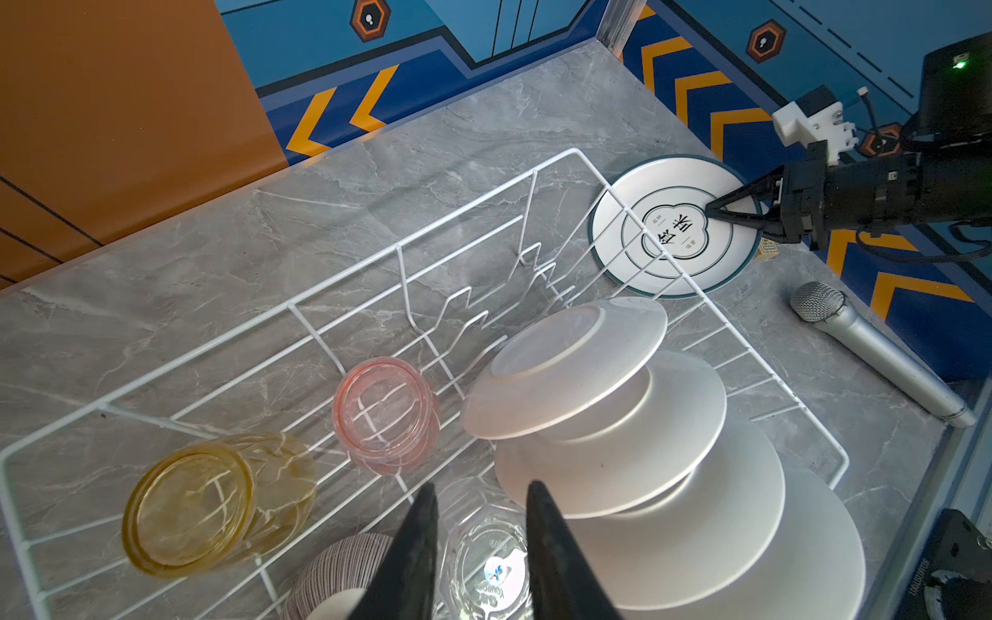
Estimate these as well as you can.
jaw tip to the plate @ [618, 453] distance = 15.1 cm
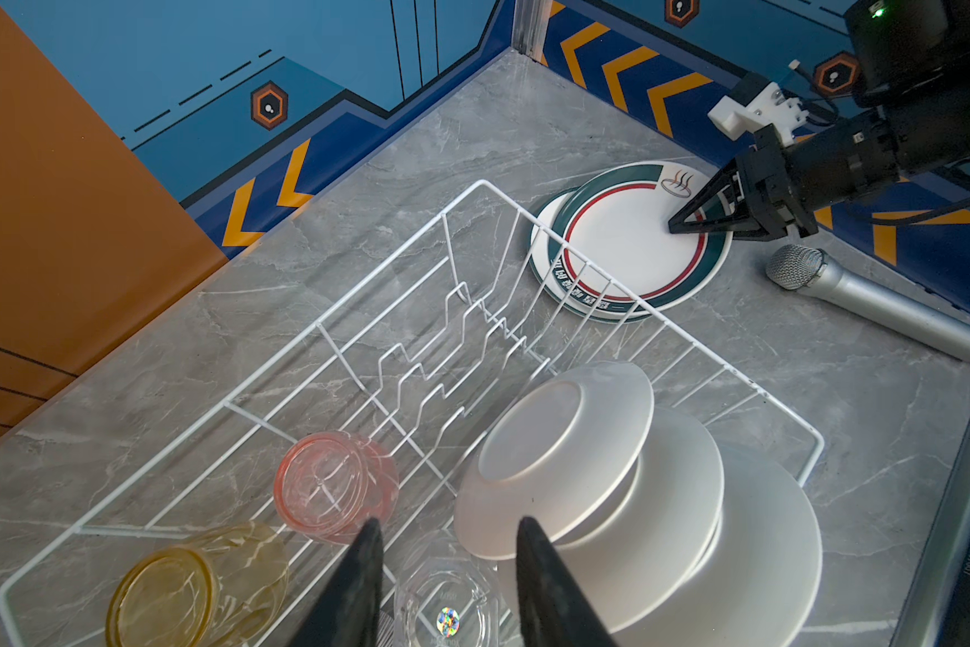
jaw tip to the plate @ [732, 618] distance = 19.5 cm
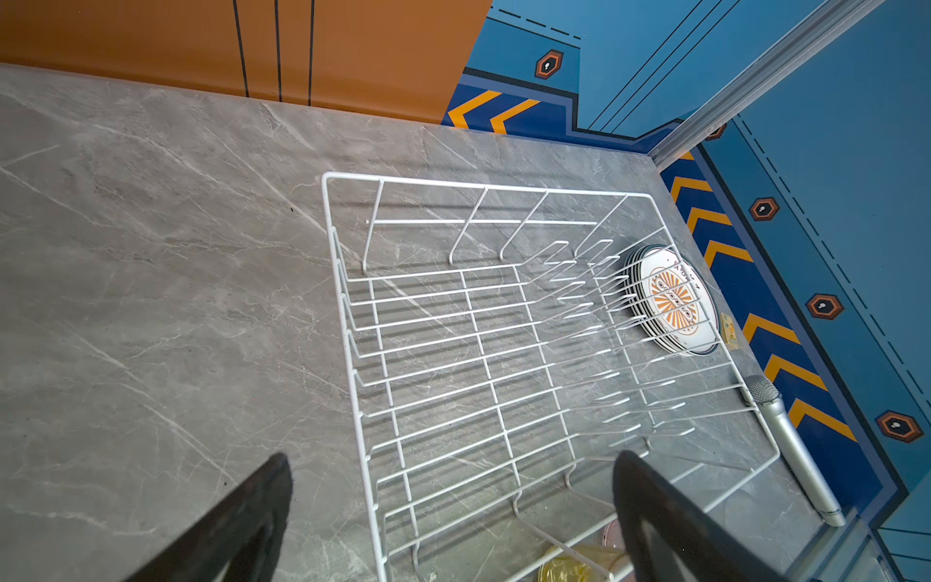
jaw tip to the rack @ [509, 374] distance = 31.1 cm
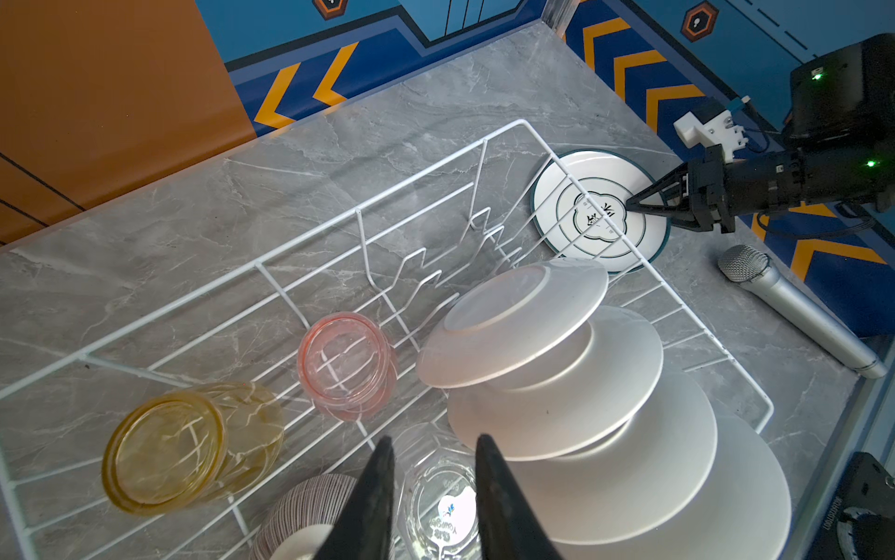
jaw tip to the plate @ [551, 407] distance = 14.2 cm
